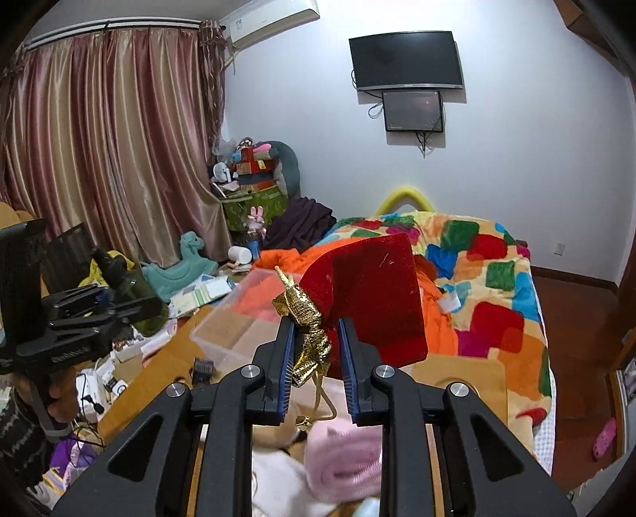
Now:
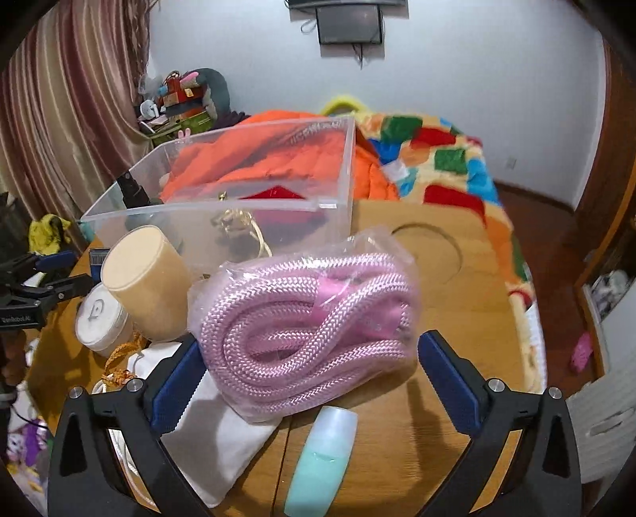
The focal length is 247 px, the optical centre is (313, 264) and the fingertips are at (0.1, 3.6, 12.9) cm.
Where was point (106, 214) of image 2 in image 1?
[210, 343]
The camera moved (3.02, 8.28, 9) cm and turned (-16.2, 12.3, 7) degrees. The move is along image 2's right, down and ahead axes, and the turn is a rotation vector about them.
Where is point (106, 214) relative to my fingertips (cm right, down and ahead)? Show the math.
Match in image 1: (210, 343)
Lens distortion: too large to triangulate
Depth by eye: about 15.2 cm
Right of the camera: about -17.7 cm
Down from the camera: about -4.2 cm
From the fingertips = (right, down, depth) - fingertips = (-17.7, -4.2, 15.2) - (0.1, 3.6, 12.9) = (-17.8, -7.8, 2.3) cm
Is that point where the fingertips would close? no
